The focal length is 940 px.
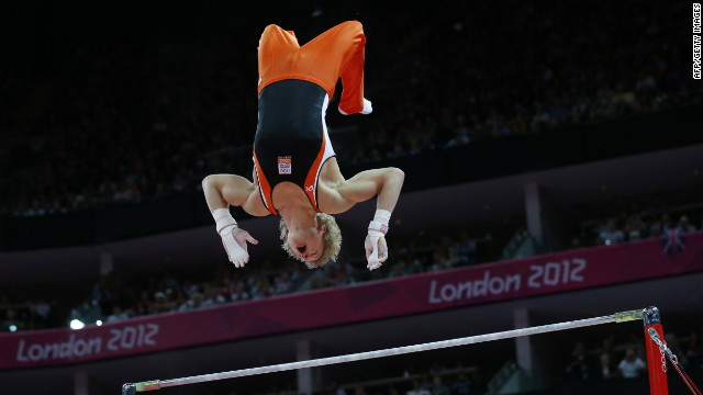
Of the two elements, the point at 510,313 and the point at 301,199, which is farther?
the point at 510,313

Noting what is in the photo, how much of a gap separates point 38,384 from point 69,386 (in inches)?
33.5

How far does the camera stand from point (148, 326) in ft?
69.3

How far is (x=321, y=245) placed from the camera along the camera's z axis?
25.6ft

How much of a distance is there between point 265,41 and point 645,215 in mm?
13151

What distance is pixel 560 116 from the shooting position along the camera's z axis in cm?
1975

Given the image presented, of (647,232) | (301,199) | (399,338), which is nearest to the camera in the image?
(301,199)

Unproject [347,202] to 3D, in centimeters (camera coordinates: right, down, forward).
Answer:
(-3, 4, 782)

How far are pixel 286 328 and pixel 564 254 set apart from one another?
622cm

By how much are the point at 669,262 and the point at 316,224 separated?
1223 cm

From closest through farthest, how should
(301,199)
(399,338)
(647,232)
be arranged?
1. (301,199)
2. (647,232)
3. (399,338)

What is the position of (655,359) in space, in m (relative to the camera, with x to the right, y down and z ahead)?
(2.34, 1.25, 7.21)

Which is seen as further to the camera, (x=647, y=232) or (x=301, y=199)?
(x=647, y=232)

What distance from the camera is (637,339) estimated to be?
18.4 metres

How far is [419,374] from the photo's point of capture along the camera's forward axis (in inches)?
858

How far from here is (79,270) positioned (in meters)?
26.1

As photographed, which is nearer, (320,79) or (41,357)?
(320,79)

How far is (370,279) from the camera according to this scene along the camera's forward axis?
20.1m

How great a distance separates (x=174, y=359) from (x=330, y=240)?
15218mm

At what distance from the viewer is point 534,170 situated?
20078 mm

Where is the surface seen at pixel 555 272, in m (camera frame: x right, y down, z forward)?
(4.13, 1.52, 18.95)

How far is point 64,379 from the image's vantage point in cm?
2314

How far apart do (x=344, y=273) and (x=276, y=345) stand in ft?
9.65
